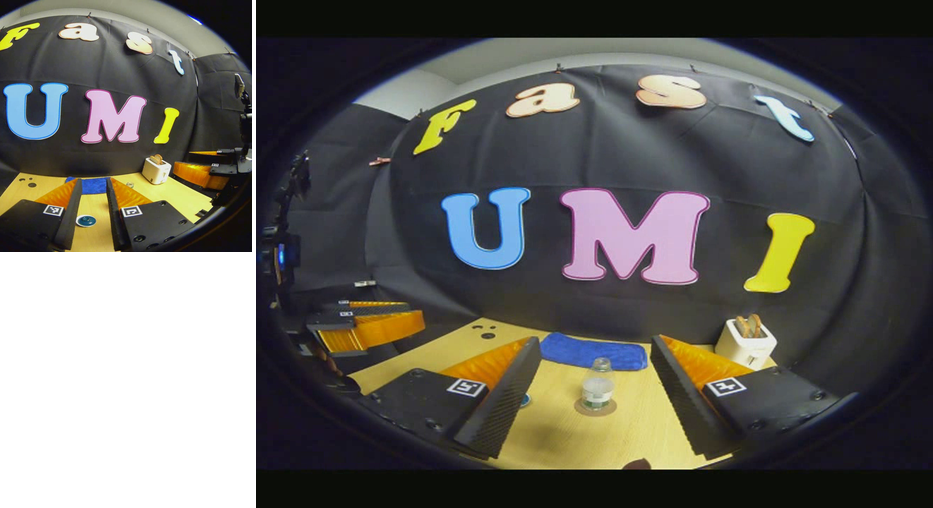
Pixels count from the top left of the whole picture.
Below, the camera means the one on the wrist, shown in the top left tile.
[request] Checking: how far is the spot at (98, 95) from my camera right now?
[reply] 20.5 in
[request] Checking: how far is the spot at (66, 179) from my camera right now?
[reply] 22.1 in
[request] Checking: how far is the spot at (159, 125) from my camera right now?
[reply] 29.0 in
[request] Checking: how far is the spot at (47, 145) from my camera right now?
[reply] 18.0 in
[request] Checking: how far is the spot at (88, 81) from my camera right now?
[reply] 19.4 in
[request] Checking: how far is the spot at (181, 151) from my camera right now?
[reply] 35.7 in
